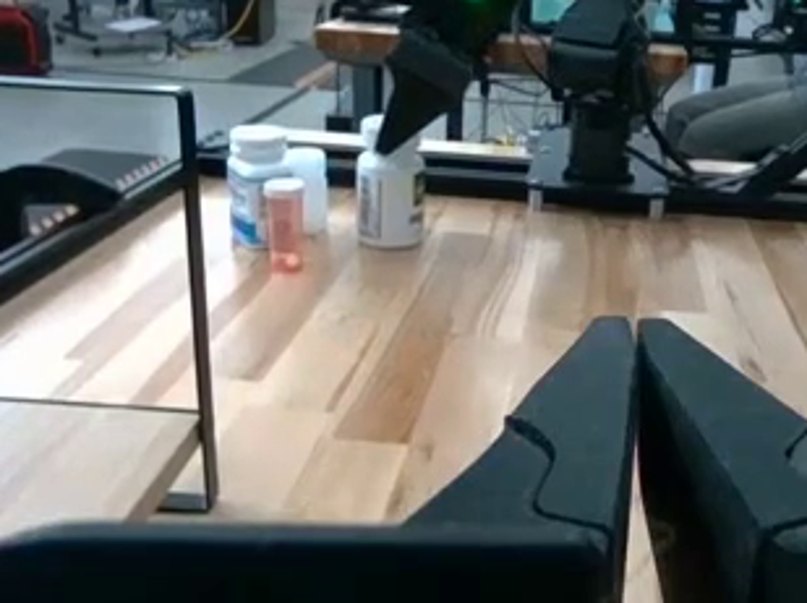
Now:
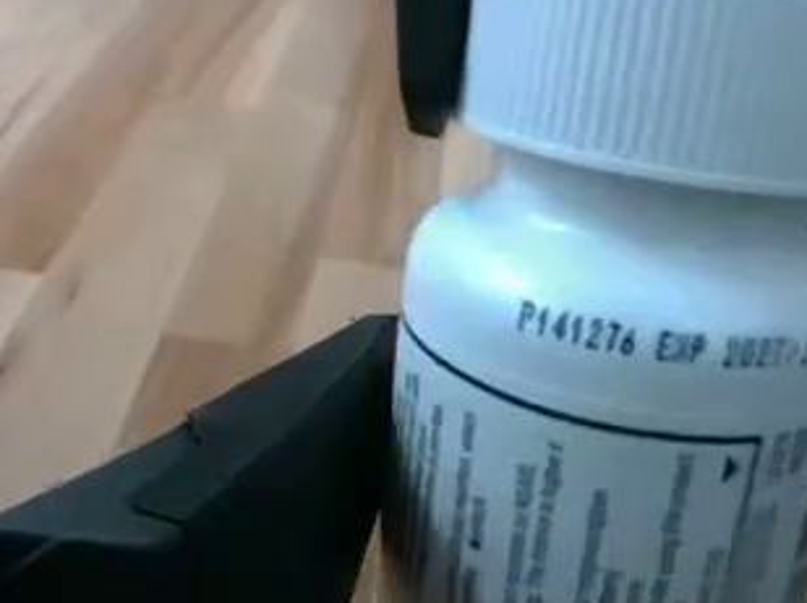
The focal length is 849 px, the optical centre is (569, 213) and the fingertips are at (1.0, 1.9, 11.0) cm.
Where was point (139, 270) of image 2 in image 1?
[469, 439]
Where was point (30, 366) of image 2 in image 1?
[415, 498]
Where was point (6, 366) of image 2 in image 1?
[399, 500]
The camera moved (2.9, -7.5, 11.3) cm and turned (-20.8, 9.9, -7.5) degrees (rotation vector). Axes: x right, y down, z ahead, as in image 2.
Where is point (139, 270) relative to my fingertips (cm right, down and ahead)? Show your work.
Same point in image 1: (469, 439)
Lens distortion: small
Corrected for the turn = (469, 439) rotated by (20.8, -9.9, 7.5) degrees = (310, 103)
Disparity in x = 310 - 139 = 171 px
Pixels from centre = 310 - 569 = -259 px
Depth = (focal length * move right - pixels from centre * move ahead) / disparity = (849 * 2.9 - (-259) * 11.3) / 171 = (2462.1 - (-2926.7)) / 171 = 5388.8 / 171 = 31.5 cm
Right of the camera = (x - centre x) * depth / focal length = (139 - 569) * 31.5 / 849 = -16.0 cm
Down from the camera = (y - centre y) * depth / focal length = (270 - 213) * 31.5 / 849 = 2.1 cm
From the fingertips = (right, down, depth) - fingertips = (-16.0, 2.1, 31.5) - (1.0, 1.9, 11.0) = (-17.0, 0.2, 20.5) cm
Between the fingers? no
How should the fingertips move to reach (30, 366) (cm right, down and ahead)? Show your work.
Same point in image 1: (415, 498)
Lens distortion: small
Corrected for the turn = (415, 498) rotated by (20.8, -9.9, 7.5) degrees = (251, 154)
Disparity in x = 251 - 30 = 221 px
Pixels from centre = 251 - 569 = -318 px
Depth = (focal length * move right - pixels from centre * move ahead) / disparity = (849 * 2.9 - (-318) * 11.3) / 221 = (2462.1 - (-3593.4)) / 221 = 6055.5 / 221 = 27.4 cm
Right of the camera ≈ -17.6 cm
Down from the camera ≈ 5.0 cm
From the fingertips = (right, down, depth) - fingertips = (-17.6, 5.0, 27.4) - (1.0, 1.9, 11.0) = (-18.6, 3.1, 16.4) cm
Between the fingers? no
